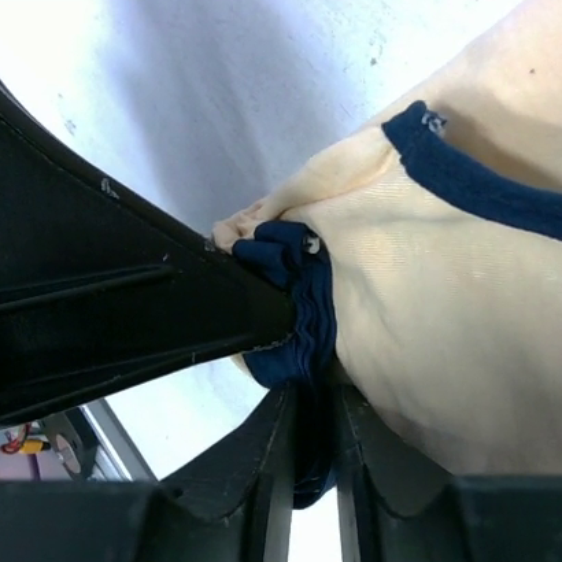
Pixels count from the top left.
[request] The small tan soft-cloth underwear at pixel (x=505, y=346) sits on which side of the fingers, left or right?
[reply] Right
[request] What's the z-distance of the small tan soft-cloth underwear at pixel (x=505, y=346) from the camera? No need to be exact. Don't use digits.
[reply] Four inches
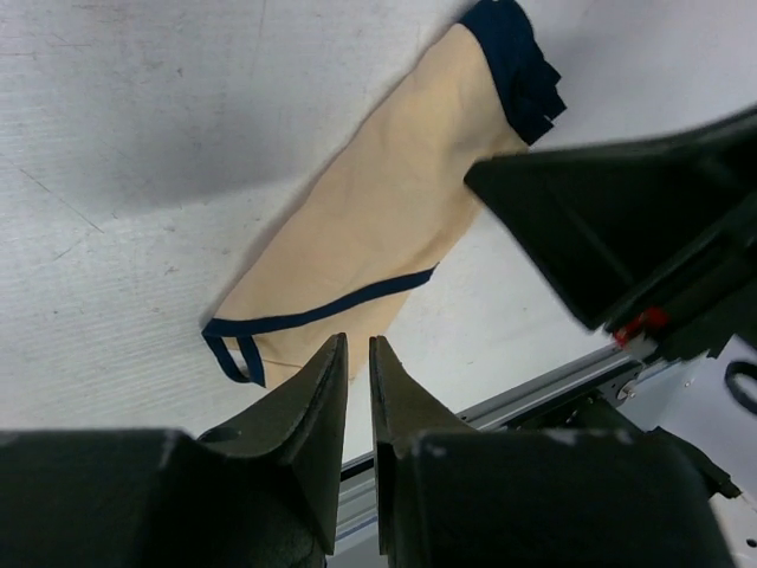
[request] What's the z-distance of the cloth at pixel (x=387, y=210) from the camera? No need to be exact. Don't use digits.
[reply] Nine inches
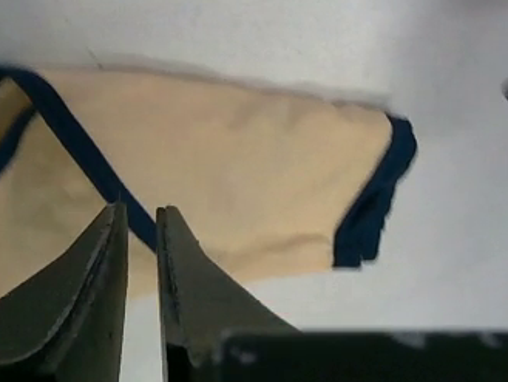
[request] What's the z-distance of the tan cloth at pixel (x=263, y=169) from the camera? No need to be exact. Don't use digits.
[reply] Ten inches
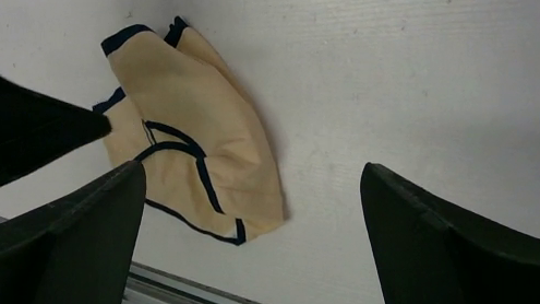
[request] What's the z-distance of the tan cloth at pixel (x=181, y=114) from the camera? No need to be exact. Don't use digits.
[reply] Seventeen inches
